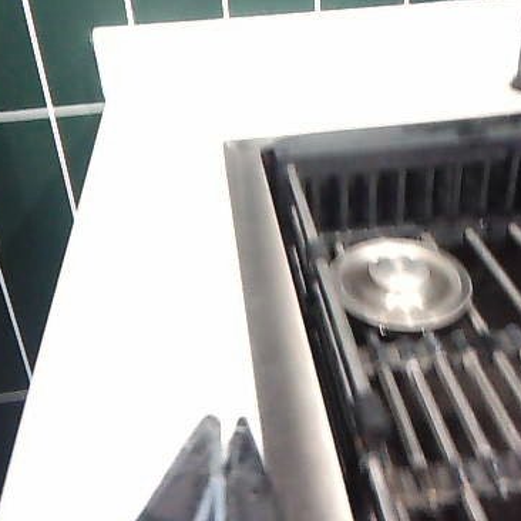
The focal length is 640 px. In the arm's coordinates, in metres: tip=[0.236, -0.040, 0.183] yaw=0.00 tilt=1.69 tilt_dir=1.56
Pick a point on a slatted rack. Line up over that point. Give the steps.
Slatted rack: pixel (504, 365)
Where the gripper would land: below the image
Offset right in the image ≈ 0.111 m
Offset up in the image ≈ 0.211 m
Image right, in the arm's axes = (cos(yaw), sin(yaw)) = (cos(0.00), sin(0.00)) = (1.000, 0.000)
Image up, in the arm's axes = (-sin(yaw), cos(yaw)) = (0.000, 1.000)
Move = offset right * image right + offset up * image up = 0.111 * (1.000, 0.000) + 0.211 * (0.000, 1.000) = (0.111, 0.211) m
Target = tip + move = (0.236, -0.040) + (0.111, 0.211) = (0.347, 0.171) m
Length of the move = sqrt(0.111^2 + 0.211^2) = 0.238 m
Lined up before the move (within 0.02 m)? 0.238 >= 0.02, so no
